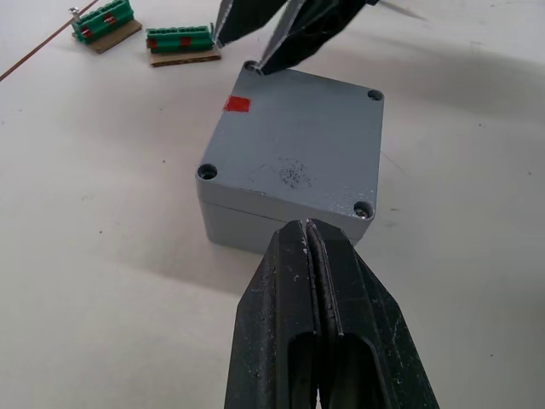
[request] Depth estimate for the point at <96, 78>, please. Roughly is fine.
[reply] 24cm
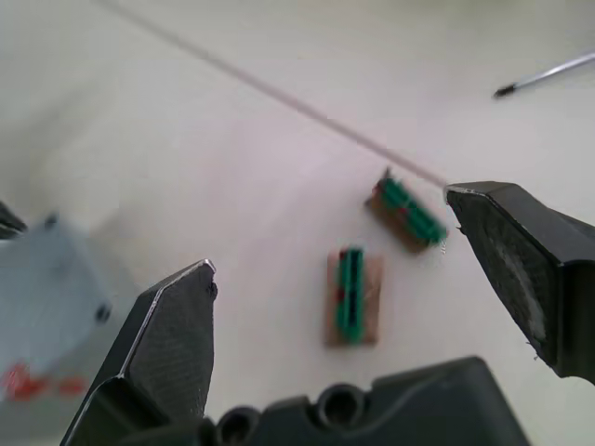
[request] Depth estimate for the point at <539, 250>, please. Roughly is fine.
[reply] 6cm
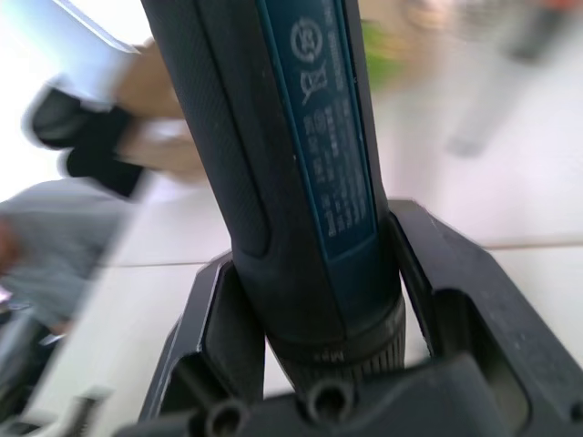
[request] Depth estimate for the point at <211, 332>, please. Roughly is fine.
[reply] 6cm
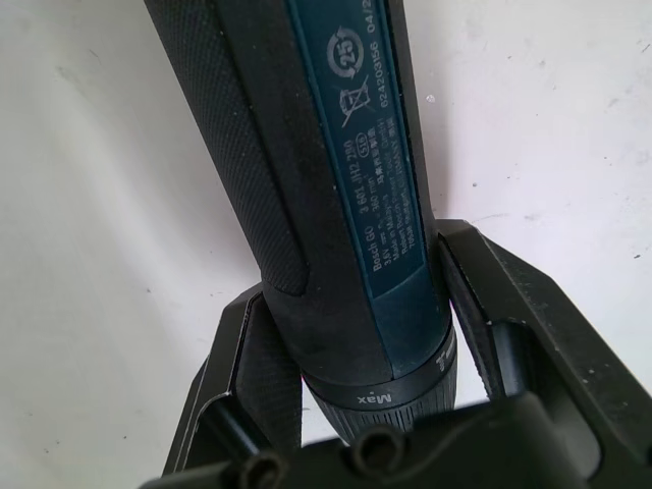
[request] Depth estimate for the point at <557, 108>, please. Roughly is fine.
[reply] 10cm
